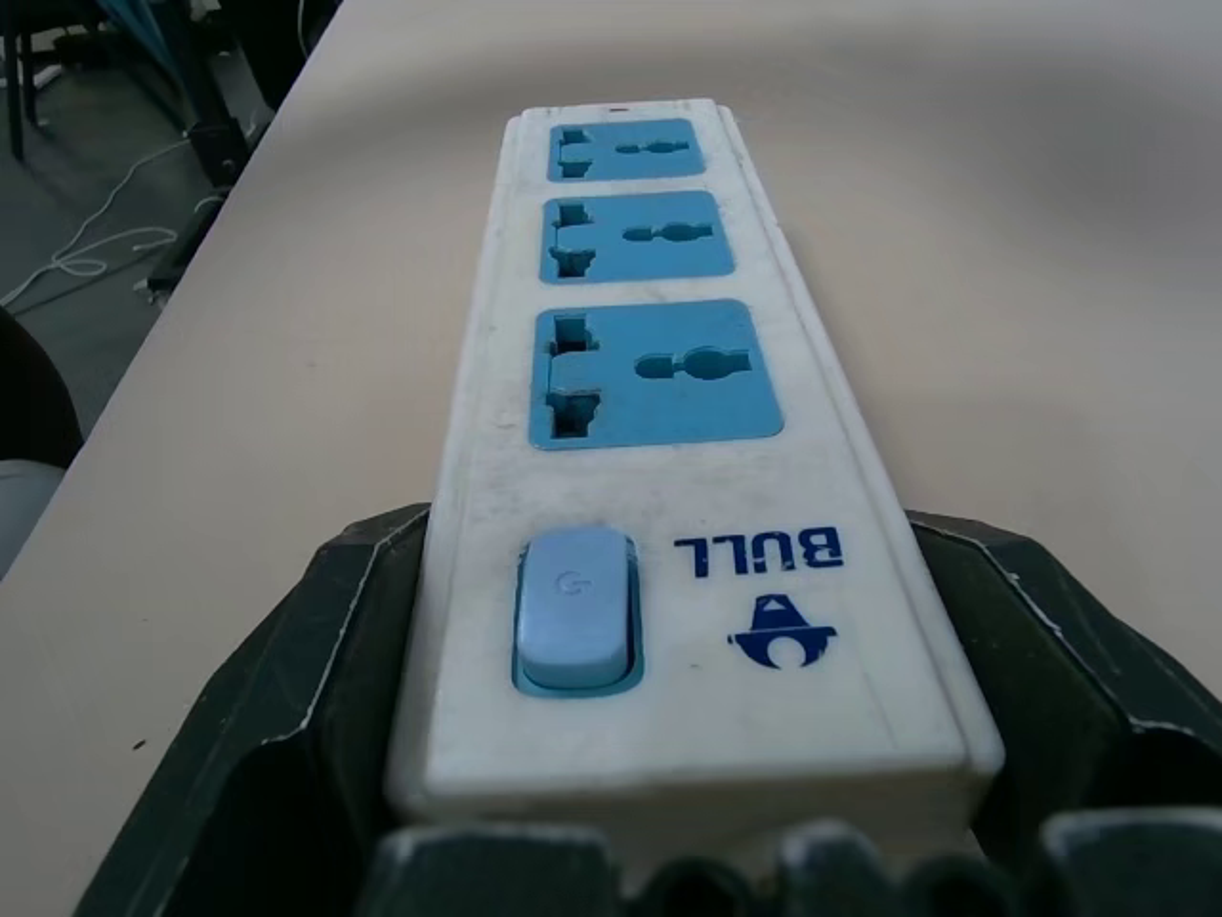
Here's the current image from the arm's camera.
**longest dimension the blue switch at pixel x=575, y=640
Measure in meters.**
Roughly 0.017 m.

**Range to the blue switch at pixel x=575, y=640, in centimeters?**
Roughly 6.8 cm.

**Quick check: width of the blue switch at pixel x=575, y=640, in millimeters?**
Roughly 11 mm.

